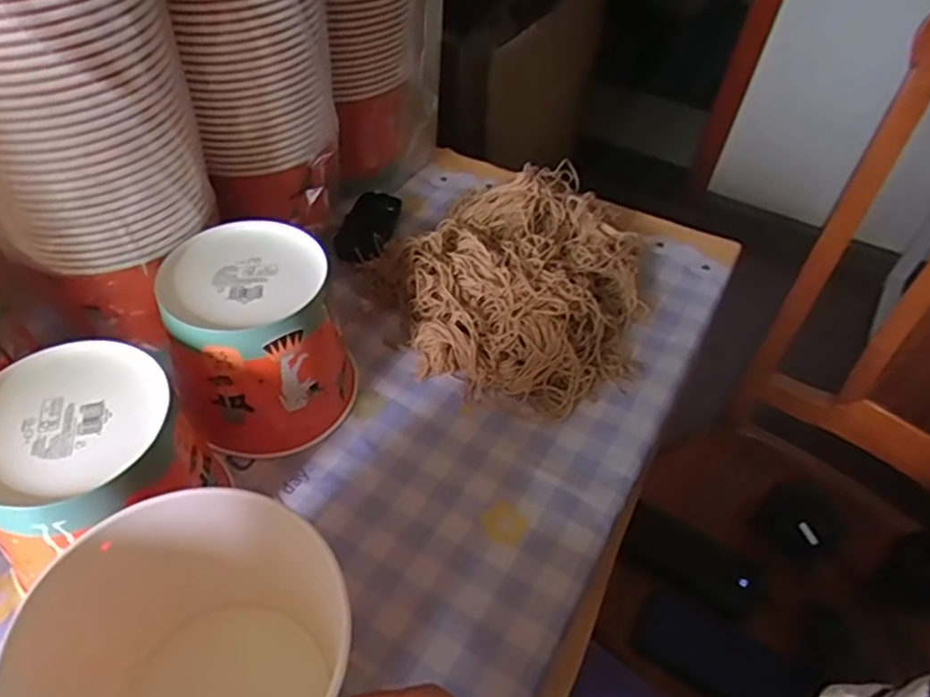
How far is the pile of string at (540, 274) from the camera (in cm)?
65.8
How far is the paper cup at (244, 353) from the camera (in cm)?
54.8
